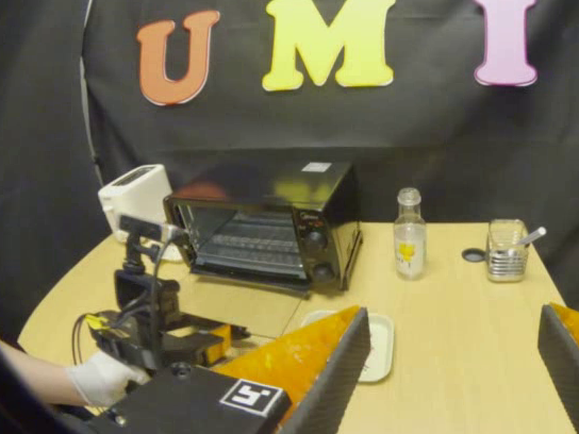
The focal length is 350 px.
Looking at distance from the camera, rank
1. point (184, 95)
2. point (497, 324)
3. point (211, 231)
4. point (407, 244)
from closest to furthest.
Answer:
point (497, 324), point (407, 244), point (211, 231), point (184, 95)

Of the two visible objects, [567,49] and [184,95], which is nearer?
[567,49]

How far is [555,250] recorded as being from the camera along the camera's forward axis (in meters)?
0.79

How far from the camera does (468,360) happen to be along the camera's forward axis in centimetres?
40.4

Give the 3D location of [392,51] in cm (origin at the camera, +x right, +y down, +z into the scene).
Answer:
(22.1, -46.5, 72.8)

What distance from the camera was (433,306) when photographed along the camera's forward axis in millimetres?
530

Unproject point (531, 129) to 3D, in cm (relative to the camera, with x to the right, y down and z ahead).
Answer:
(59.3, -25.3, 66.7)

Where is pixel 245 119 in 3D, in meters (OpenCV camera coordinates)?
(-0.140, -0.292, 0.921)

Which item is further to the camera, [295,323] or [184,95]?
[184,95]

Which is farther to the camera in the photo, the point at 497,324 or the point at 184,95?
the point at 184,95

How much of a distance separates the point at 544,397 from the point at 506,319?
0.18m

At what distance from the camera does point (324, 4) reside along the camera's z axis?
2.436ft

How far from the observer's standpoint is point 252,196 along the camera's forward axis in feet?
2.04

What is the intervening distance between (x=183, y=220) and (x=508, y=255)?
63.5 cm

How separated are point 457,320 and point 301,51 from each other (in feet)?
2.64

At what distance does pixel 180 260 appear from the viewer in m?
0.80

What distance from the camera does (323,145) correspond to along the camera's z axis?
902mm

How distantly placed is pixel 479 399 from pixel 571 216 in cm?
73.6

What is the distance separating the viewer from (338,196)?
0.62 m

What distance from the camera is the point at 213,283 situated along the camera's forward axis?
68.8 centimetres

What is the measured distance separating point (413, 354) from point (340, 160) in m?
0.61

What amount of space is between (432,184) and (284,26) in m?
0.65

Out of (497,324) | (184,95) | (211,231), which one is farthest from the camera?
(184,95)
